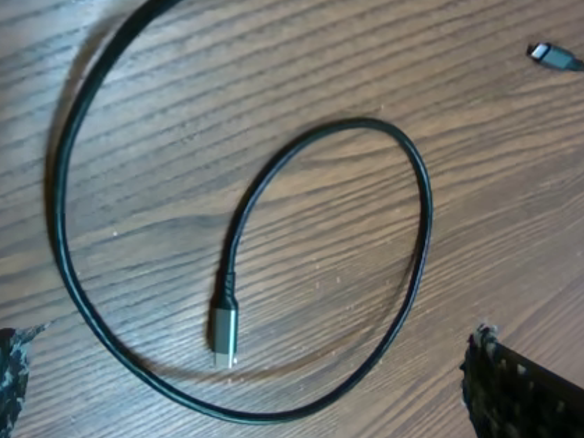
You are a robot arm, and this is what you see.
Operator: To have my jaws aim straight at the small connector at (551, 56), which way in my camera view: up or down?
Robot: Up.
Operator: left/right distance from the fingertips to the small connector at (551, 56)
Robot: 17.3 cm to the right.
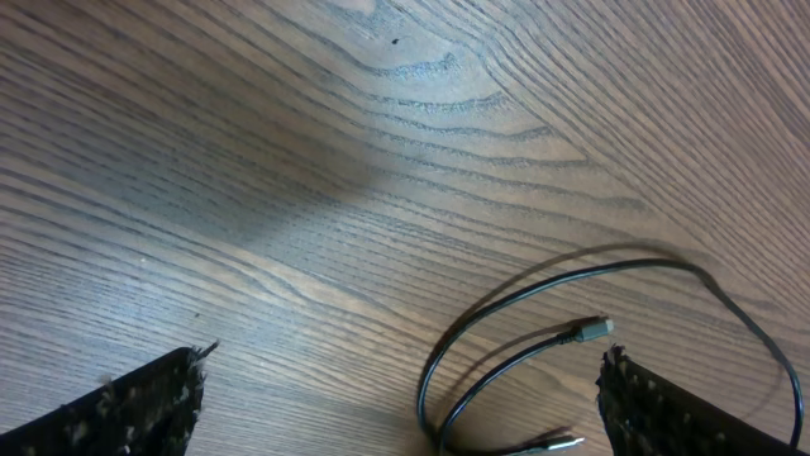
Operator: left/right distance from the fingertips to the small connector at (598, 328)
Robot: 12.8 cm to the right.
